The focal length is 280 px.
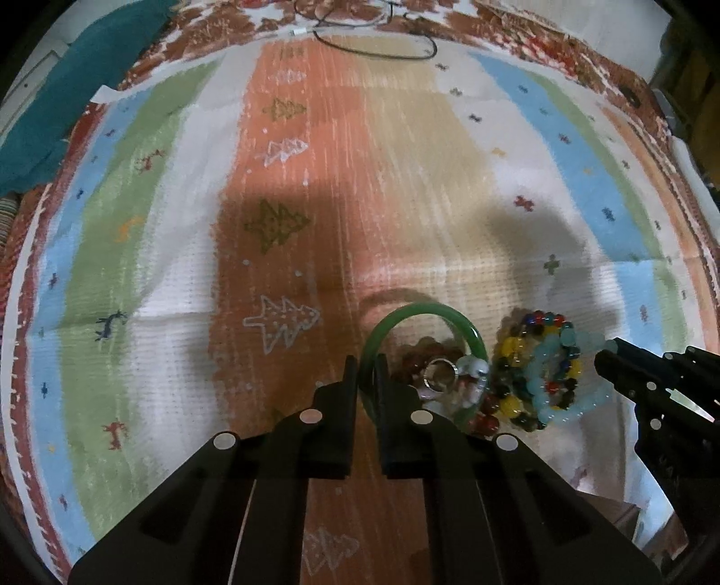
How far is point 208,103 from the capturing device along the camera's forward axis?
0.210 meters

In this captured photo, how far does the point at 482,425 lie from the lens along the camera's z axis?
14.2 cm

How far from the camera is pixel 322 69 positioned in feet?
0.767

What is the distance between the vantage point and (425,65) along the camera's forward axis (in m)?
0.257

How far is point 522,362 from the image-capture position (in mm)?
152

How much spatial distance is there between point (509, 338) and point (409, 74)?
300 mm

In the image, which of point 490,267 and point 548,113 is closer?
point 490,267

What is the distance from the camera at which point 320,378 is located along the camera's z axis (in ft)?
0.472

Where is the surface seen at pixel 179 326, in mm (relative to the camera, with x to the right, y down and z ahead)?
(-114, 18, 142)

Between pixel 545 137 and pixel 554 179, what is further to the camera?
pixel 545 137

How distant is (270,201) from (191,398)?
0.449 feet

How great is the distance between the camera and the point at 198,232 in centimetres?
16.2

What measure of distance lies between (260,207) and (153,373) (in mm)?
131

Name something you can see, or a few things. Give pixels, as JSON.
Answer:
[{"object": "green bangle", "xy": [468, 331]}]

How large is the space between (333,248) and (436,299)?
0.071 metres

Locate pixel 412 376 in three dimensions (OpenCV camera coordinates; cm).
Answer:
(2.6, 4.4, 14.7)

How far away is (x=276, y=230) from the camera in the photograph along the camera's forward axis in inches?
6.63
